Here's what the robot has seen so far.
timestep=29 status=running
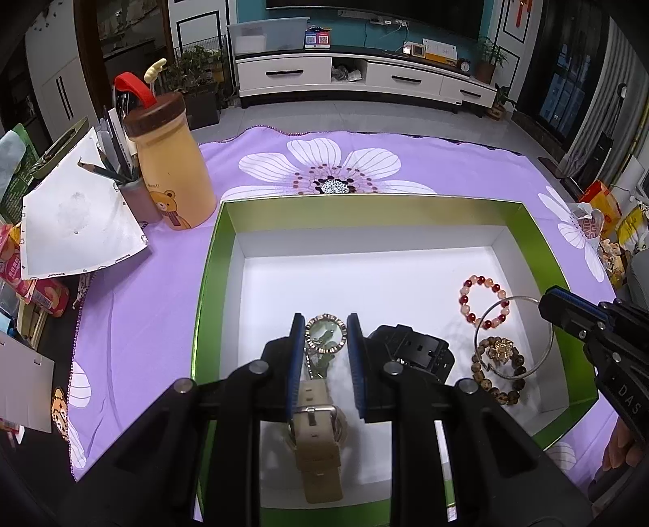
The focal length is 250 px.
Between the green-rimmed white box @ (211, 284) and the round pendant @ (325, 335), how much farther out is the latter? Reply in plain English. Seen from the camera, the round pendant @ (325, 335) lies further off than the green-rimmed white box @ (211, 284) by about 40 mm.
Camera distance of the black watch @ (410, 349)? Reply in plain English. Seen from the camera, the black watch @ (410, 349) lies at a depth of 126 mm.
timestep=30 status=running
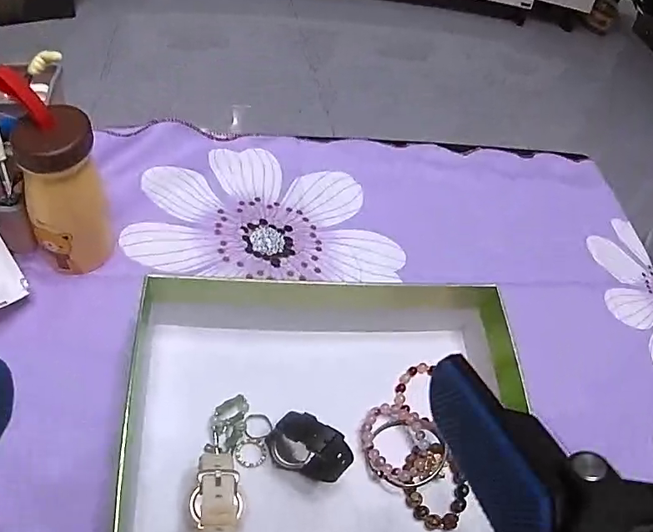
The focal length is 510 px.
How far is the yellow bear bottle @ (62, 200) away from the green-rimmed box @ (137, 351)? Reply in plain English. A straight line from the yellow bear bottle @ (62, 200) to the green-rimmed box @ (137, 351) would be 132 mm long.
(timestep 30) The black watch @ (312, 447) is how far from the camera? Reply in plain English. The picture puts the black watch @ (312, 447) at a depth of 312 mm.
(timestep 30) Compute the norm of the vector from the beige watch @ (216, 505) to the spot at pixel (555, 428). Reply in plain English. The actual distance between the beige watch @ (216, 505) and the spot at pixel (555, 428) is close to 310 mm.
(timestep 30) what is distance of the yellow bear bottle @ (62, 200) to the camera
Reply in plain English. From where the picture was taken, the yellow bear bottle @ (62, 200) is about 346 mm away.
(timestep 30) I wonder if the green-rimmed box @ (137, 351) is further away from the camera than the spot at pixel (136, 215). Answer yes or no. no
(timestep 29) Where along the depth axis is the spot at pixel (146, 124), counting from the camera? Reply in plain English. Judging by eye, the spot at pixel (146, 124) is 145 mm from the camera.
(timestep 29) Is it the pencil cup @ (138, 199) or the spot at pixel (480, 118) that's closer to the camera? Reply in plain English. Between the pencil cup @ (138, 199) and the spot at pixel (480, 118), the lens is nearest to the pencil cup @ (138, 199).
